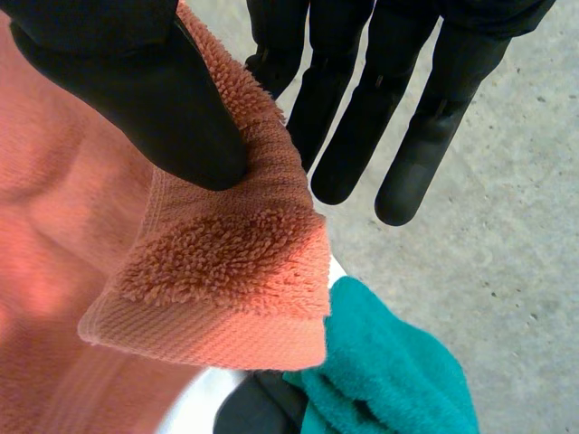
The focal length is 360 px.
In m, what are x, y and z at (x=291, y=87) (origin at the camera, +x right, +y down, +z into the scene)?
(0.011, -0.249, 0.700)

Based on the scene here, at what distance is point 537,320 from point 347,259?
352 mm

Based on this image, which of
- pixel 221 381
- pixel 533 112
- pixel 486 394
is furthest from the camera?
pixel 486 394

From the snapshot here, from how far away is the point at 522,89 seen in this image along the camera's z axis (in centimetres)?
56.5

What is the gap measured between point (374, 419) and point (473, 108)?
1.768ft

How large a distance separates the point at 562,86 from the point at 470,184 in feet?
0.639

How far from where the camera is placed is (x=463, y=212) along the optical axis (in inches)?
25.02

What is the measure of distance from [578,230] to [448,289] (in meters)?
0.229

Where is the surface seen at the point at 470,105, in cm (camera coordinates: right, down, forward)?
(31.1, -18.3, 59.6)

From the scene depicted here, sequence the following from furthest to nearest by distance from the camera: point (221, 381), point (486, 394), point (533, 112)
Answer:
point (486, 394) > point (533, 112) > point (221, 381)

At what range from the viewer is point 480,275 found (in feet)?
2.122

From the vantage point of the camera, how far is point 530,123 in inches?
22.48

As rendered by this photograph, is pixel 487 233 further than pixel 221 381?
Yes

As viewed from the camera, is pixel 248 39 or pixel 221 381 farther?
pixel 248 39

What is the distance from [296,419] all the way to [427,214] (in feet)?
1.566

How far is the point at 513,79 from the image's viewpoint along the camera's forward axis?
1.859 ft

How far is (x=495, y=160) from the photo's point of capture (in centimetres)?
60.0

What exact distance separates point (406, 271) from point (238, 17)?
605 mm

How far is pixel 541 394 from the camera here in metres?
0.650

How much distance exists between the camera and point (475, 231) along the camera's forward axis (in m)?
0.634

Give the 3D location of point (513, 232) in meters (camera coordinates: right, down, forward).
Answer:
(0.393, 0.033, 0.612)

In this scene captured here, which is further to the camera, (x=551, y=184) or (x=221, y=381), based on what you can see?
(x=551, y=184)

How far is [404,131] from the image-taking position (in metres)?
0.642
